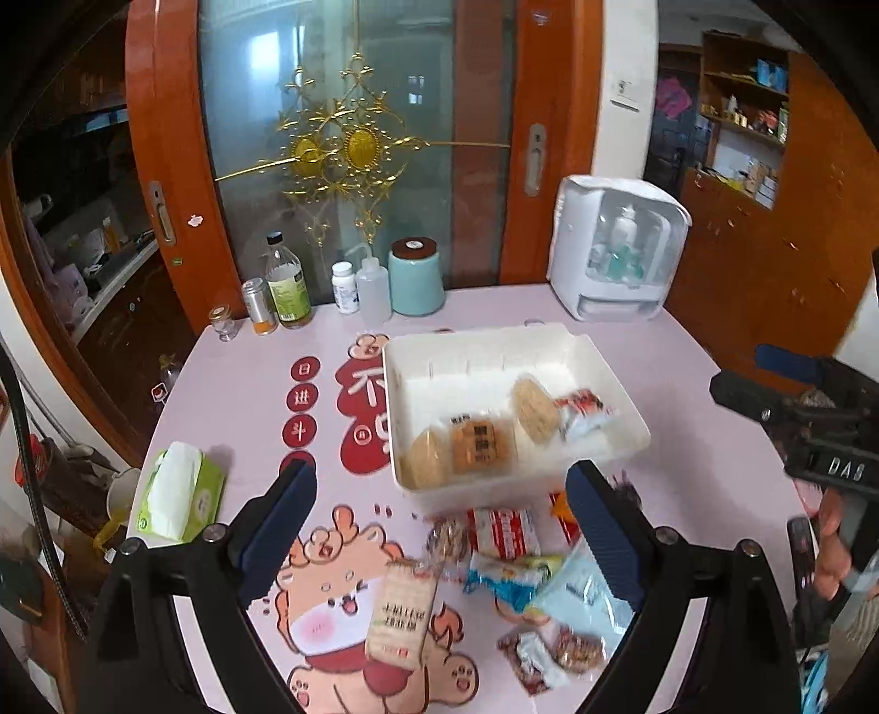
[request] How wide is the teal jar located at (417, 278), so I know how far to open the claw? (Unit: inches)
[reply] About 4.0 in
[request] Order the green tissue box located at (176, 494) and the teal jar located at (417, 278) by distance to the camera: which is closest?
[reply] The green tissue box
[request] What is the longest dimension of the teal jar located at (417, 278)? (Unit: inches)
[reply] About 6.3 in
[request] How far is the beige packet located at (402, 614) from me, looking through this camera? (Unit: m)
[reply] About 0.287 m
